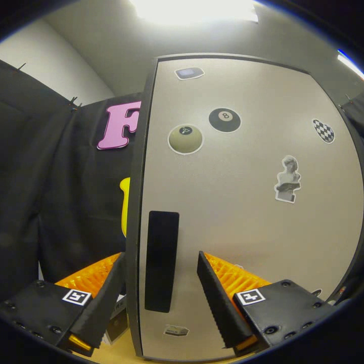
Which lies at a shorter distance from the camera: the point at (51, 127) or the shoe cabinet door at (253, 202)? The shoe cabinet door at (253, 202).
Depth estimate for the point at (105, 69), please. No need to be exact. Approximately 1340mm.
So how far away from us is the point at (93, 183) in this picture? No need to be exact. Approximately 631mm.
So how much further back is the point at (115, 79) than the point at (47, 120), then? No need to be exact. Approximately 934mm.
